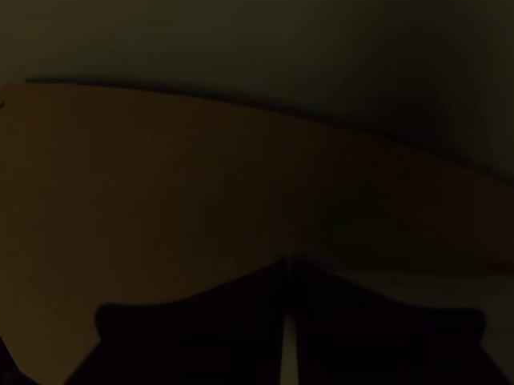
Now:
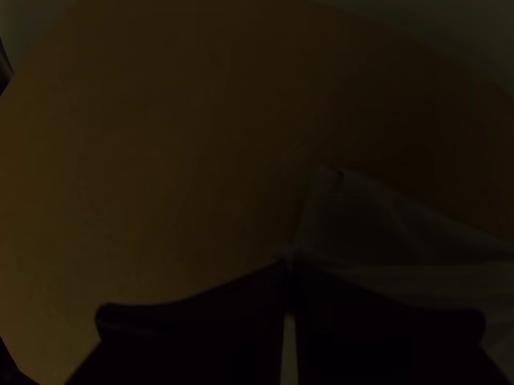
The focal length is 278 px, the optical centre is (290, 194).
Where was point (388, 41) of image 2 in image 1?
[398, 162]
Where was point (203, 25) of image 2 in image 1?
[117, 183]
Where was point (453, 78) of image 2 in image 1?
[478, 203]
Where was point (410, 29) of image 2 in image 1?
[429, 128]
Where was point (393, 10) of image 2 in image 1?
[409, 106]
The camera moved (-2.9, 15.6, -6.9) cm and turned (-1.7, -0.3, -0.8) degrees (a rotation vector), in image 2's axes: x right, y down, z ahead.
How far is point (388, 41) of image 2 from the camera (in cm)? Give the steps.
Match in image 1: (398, 162)
Lens distortion: too large to triangulate
Depth ≈ 28.5 cm
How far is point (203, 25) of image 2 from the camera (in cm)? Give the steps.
Match in image 1: (117, 183)
Lens distortion: too large to triangulate
Depth ≈ 22.9 cm
